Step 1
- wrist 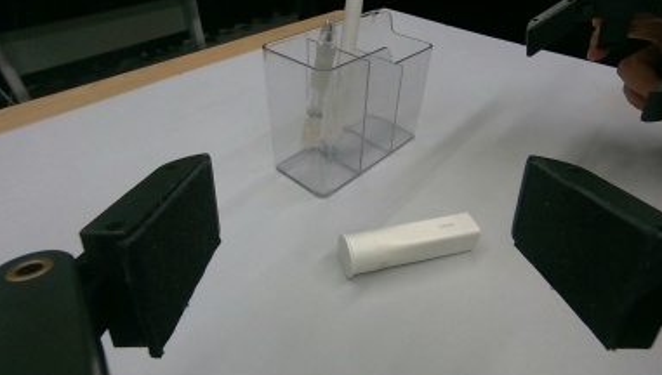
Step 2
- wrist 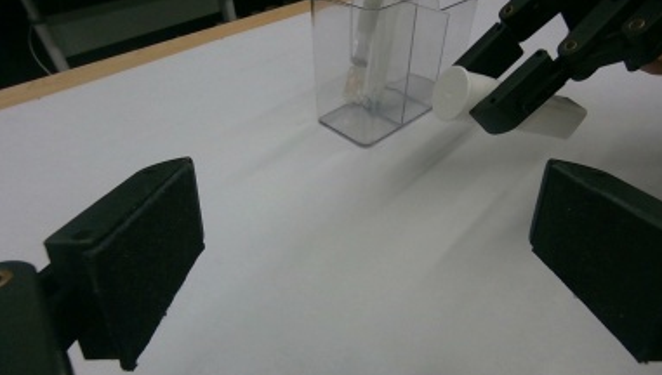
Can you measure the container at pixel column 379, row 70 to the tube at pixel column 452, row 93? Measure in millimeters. Roughly 79 mm in a straight line.
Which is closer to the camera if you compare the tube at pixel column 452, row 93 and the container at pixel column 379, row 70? The tube is nearer the lens.
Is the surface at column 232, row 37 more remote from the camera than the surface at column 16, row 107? Yes
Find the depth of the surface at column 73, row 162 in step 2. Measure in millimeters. Approximately 292 mm.
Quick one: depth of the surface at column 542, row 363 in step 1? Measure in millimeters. The surface at column 542, row 363 in step 1 sits about 192 mm away.
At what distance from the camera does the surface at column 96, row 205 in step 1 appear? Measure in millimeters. About 283 mm.
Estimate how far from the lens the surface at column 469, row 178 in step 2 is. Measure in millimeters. About 265 mm.
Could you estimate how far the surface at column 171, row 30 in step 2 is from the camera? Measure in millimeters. Roughly 1712 mm from the viewpoint.
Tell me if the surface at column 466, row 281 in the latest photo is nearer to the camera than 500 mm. Yes
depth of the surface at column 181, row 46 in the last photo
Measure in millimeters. Approximately 500 mm.
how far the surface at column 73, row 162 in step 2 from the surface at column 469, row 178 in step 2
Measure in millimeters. Around 297 mm, point to point.
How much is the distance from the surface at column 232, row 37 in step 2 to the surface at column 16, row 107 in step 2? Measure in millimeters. Around 234 mm.
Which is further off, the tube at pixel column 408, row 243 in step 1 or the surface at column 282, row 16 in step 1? The surface at column 282, row 16 in step 1 is further.
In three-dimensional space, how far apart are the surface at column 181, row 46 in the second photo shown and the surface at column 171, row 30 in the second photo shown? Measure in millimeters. My estimate is 1418 mm.
